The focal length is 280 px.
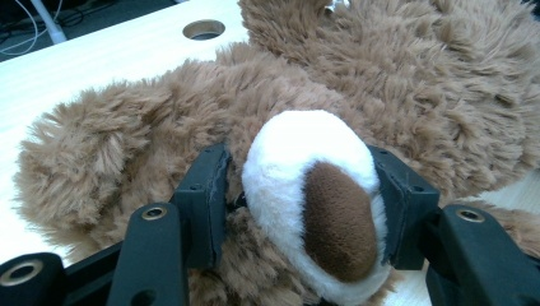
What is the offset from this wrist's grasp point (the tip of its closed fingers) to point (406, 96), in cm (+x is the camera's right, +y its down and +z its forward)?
(5.2, -3.3, 1.0)

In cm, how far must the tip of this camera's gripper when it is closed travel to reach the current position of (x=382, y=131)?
4.3

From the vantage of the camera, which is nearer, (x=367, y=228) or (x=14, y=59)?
(x=367, y=228)

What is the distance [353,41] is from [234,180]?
0.321ft

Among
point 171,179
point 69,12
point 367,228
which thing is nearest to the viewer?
point 367,228

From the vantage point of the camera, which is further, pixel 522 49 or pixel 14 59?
pixel 14 59

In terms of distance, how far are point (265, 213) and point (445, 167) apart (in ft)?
0.284

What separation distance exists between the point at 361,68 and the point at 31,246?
0.687 ft

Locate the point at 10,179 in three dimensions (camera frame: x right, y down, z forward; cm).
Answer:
(-18.3, 1.8, 19.4)

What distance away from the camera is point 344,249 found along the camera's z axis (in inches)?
2.78

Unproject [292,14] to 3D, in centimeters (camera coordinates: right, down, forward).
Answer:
(1.1, -6.9, 13.7)

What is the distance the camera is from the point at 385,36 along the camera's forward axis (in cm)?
13.3

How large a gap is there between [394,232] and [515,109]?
0.350 ft

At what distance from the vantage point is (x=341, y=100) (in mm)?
118

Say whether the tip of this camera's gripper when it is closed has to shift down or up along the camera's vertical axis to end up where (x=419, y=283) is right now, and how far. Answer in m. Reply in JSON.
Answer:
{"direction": "down", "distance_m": 0.063}

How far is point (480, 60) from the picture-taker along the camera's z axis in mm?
137

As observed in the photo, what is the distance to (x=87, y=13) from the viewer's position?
70.78 inches

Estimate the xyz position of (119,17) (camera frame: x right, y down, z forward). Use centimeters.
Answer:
(-97.1, -87.5, 176.5)

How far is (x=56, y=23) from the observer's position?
5.057 ft

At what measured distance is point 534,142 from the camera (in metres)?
0.124

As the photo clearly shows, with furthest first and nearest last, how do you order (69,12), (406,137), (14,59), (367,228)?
(69,12)
(14,59)
(406,137)
(367,228)

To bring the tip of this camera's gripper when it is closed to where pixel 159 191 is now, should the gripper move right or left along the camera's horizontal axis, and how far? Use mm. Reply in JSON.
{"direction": "left", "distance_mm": 46}

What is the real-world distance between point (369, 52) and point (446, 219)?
0.320 ft

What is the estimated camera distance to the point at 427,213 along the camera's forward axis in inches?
2.54

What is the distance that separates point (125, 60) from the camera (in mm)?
289

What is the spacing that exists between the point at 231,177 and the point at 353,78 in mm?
80

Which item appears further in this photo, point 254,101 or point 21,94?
point 21,94
